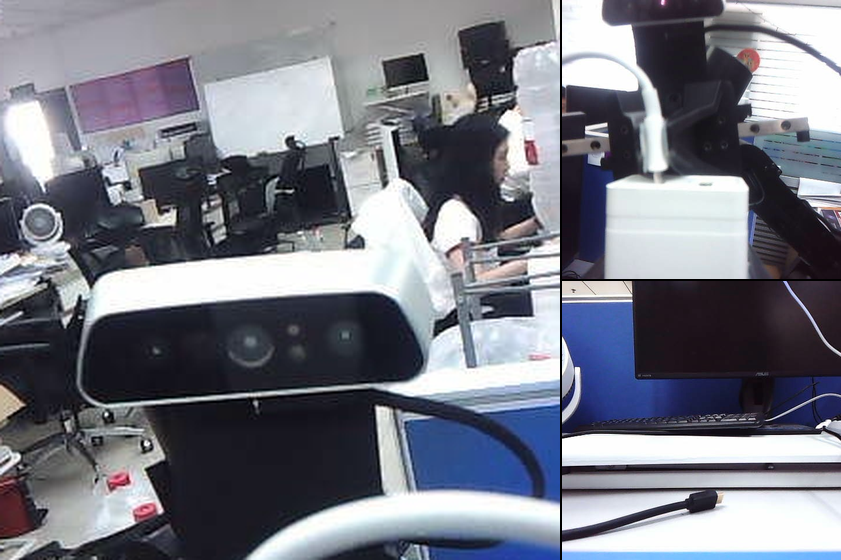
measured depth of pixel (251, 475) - 201mm.
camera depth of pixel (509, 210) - 2447mm.
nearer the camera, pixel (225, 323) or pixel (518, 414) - Pixel (225, 323).
